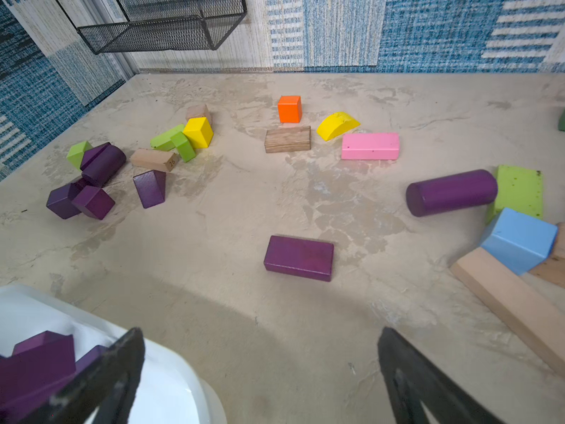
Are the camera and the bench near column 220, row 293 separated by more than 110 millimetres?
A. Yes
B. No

A.

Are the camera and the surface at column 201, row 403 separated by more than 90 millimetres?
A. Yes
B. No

A.

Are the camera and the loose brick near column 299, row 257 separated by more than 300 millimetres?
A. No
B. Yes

A.

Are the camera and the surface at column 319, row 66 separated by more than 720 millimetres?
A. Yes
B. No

B.

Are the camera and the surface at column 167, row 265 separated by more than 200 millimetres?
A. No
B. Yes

B.

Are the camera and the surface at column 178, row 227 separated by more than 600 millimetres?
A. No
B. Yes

A.

